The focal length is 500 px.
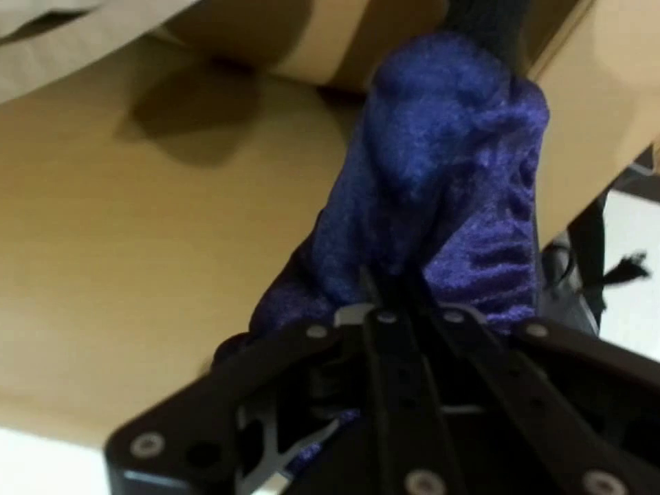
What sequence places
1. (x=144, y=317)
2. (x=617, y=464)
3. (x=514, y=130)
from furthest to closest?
(x=144, y=317) → (x=514, y=130) → (x=617, y=464)

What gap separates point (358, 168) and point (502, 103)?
0.048 metres

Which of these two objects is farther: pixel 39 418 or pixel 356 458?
pixel 39 418

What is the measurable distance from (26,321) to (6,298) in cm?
2.5

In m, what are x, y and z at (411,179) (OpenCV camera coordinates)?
(0.025, -0.022, 0.160)

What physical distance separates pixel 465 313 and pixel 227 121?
48.1 centimetres

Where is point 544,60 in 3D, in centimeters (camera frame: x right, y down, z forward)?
(13.1, -11.5, 31.8)

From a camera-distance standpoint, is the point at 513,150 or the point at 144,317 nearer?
the point at 513,150

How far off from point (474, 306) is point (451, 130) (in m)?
0.056

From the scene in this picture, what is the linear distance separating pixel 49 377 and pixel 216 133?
0.294 meters

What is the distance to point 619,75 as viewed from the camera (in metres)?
0.313

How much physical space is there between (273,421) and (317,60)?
21.84 inches

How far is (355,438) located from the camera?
0.089m

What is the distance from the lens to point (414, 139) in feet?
0.515

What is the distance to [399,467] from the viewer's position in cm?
7.2

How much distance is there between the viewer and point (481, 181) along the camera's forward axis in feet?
0.527

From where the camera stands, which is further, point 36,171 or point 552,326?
point 36,171

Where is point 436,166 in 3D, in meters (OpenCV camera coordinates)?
(0.033, -0.025, 0.160)

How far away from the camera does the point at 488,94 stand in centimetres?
15.5

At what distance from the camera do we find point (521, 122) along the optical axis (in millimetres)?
159

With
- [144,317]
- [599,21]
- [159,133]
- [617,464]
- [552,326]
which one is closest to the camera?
[617,464]

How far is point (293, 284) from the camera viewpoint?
180 mm

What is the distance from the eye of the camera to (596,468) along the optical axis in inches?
2.88
